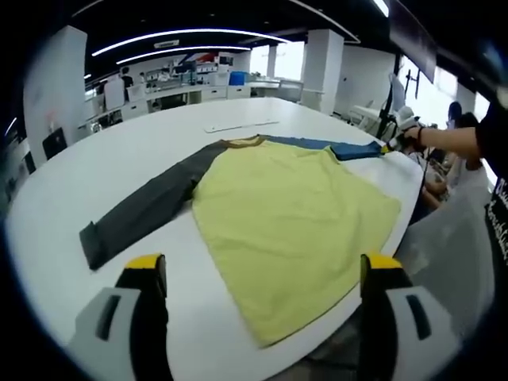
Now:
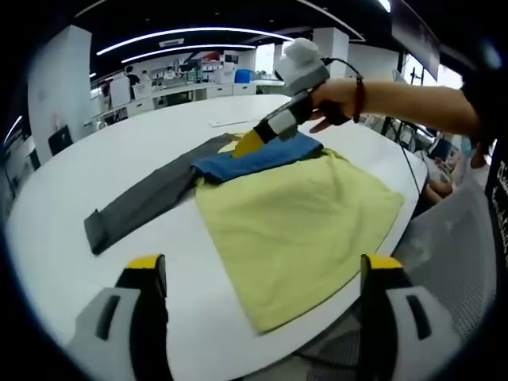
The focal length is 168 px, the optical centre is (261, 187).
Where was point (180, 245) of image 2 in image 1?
[179, 259]
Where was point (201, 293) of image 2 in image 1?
[202, 308]
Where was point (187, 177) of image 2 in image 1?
[183, 187]
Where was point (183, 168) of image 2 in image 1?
[179, 177]
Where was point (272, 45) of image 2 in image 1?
[267, 47]
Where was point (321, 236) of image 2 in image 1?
[319, 248]
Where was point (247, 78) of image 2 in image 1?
[241, 80]
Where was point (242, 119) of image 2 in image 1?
[237, 124]
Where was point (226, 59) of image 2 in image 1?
[221, 61]
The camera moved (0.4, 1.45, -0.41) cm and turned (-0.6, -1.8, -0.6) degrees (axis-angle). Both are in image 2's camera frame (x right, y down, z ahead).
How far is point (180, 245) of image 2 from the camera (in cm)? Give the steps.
Match in image 1: (179, 259)
Lens distortion: too large to triangulate
Estimated depth ≈ 19.0 cm
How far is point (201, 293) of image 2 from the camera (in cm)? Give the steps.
Match in image 1: (202, 308)
Lens distortion: too large to triangulate
Estimated depth ≈ 14.5 cm
